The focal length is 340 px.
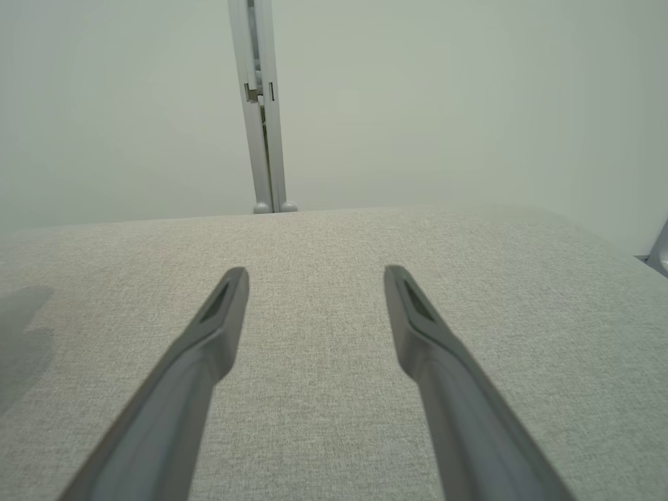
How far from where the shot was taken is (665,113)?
754mm

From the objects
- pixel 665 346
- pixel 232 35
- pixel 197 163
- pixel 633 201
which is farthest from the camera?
pixel 633 201

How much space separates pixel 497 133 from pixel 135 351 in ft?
2.60

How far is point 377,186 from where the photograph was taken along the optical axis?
0.81m

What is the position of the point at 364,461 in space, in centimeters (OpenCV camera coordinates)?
(1.7, 11.7, 19.1)

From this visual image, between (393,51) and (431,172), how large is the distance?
0.889 ft

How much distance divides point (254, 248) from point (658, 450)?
34.4 cm

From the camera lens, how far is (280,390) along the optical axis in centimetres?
22.3

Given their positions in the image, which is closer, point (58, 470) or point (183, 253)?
point (58, 470)

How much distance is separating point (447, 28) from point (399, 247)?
52.4 centimetres

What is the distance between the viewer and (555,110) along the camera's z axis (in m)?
0.75

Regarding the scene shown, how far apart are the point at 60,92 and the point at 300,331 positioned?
30.44 inches

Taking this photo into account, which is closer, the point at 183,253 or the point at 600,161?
the point at 183,253

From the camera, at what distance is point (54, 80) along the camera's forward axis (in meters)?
0.64

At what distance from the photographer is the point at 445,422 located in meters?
0.07

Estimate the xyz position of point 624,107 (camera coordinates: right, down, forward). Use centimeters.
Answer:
(61.0, -30.1, 74.7)

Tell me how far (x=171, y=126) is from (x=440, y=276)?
0.66 m

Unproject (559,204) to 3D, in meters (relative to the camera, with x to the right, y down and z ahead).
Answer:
(0.538, -0.109, 0.859)

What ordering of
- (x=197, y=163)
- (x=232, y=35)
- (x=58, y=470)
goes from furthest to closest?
1. (x=197, y=163)
2. (x=232, y=35)
3. (x=58, y=470)

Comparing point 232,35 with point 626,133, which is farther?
point 626,133

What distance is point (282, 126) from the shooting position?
73.4 cm

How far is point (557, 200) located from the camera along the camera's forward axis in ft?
2.80

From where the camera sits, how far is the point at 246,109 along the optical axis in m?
0.71
